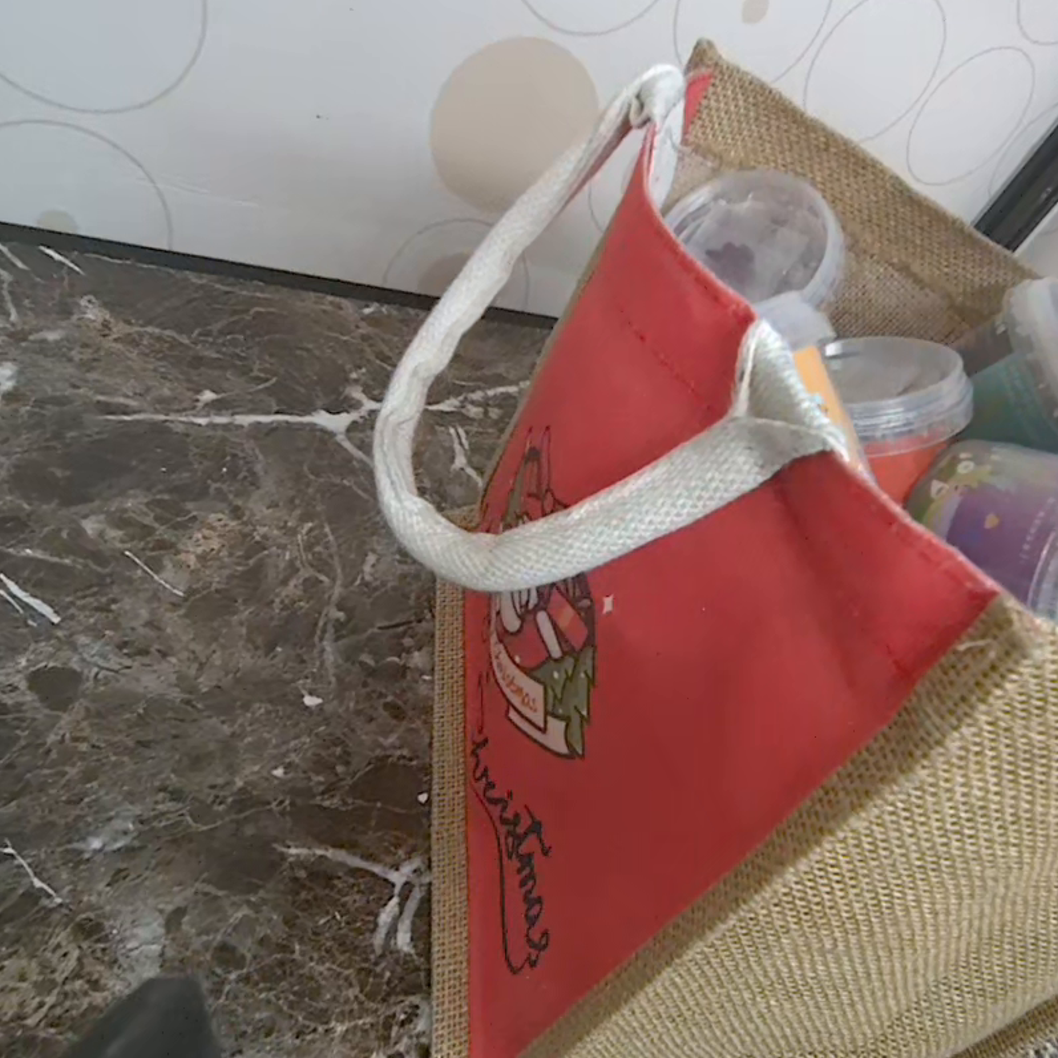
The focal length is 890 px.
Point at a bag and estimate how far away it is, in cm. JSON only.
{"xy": [824, 808], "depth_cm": 18.5}
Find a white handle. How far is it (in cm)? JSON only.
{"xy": [726, 460], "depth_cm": 19.0}
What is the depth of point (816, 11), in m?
0.553
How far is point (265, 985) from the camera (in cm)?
28.6
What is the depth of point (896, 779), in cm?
17.4
